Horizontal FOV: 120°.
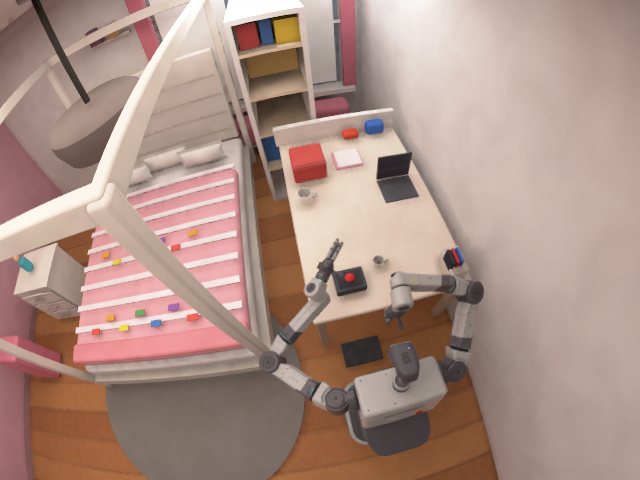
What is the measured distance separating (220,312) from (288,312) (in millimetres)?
1460

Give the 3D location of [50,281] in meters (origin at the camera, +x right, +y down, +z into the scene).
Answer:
(-2.521, 0.388, 2.068)

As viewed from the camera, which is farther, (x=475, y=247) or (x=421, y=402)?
(x=475, y=247)

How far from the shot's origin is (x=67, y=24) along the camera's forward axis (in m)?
1.779

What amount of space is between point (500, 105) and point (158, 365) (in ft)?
8.735

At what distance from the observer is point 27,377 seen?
83.57 inches

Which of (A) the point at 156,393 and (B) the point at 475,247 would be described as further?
(A) the point at 156,393

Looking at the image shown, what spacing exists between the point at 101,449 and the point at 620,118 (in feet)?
13.059

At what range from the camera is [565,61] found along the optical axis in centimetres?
72.1

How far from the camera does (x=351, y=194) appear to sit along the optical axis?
2.169 metres

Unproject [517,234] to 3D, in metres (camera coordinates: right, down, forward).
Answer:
(0.996, -0.028, 1.326)

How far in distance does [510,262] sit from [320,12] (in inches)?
110.06

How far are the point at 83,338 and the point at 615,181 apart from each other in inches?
128.39

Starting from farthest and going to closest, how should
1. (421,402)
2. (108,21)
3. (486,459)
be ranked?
(108,21)
(486,459)
(421,402)

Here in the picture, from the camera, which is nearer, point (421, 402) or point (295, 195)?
point (421, 402)

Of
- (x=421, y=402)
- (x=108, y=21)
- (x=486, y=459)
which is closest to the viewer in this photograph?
(x=421, y=402)

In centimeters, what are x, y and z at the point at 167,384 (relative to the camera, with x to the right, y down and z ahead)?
(-130.2, 123.4, 219.4)

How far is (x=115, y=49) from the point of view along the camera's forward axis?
2.249 metres

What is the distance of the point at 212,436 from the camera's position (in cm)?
196.1

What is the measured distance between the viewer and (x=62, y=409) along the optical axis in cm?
202.5

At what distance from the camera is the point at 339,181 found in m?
2.244

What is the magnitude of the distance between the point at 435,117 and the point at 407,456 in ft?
8.048

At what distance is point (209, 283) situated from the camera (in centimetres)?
203.1
